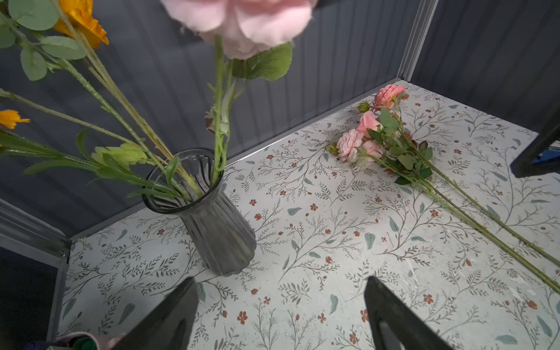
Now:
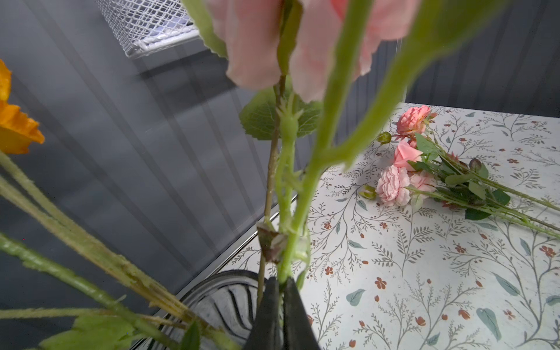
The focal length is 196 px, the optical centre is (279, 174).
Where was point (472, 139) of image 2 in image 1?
[440, 127]
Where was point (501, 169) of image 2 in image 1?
[444, 155]
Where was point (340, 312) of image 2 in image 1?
[280, 216]
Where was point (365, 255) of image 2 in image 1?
[311, 189]
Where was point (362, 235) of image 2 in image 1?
[316, 177]
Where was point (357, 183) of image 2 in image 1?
[329, 141]
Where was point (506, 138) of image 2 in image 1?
[466, 132]
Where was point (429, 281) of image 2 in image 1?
[345, 212]
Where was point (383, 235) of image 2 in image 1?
[330, 180]
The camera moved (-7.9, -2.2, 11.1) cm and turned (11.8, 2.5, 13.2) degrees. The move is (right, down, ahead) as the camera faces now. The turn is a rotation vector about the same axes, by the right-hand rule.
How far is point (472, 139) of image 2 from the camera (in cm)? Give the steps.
Match in image 1: (440, 127)
Lens distortion: small
Corrected for the turn = (440, 127) rotated by (-11.8, -2.5, -13.2) degrees = (410, 137)
Shift in x = 410 - 472 = -62 px
Pixels from centre = 410 - 279 = 131 px
Depth = (focal length * move right - pixels from centre * move ahead) / shift = (196 * (-7.9) - 131 * 11.1) / (-62) = (-1548.4 - 1454.1) / (-62) = -3002.5 / (-62) = 48.4 cm
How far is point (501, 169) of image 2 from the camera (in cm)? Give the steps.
Match in image 1: (444, 155)
Lens distortion: small
Corrected for the turn = (444, 155) rotated by (-11.8, -2.5, -13.2) degrees = (424, 161)
Shift in x = 424 - 501 = -77 px
Pixels from centre = 424 - 279 = 145 px
Depth = (focal length * move right - pixels from centre * move ahead) / shift = (196 * (-7.9) - 145 * 11.1) / (-77) = (-1548.4 - 1609.5) / (-77) = -3157.9 / (-77) = 41.0 cm
